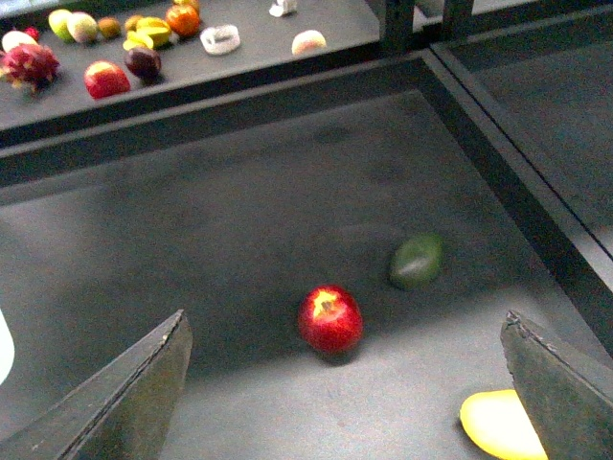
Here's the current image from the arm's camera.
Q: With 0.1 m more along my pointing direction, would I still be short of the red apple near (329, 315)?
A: yes
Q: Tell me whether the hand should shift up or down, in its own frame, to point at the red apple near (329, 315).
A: In the gripper frame, pointing straight at the red apple near (329, 315) requires the gripper to move down.
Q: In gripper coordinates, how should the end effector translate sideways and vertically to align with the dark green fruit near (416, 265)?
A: Move the gripper 0.124 m right and 0.196 m down.
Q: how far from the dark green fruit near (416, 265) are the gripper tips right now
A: It's 0.386 m.
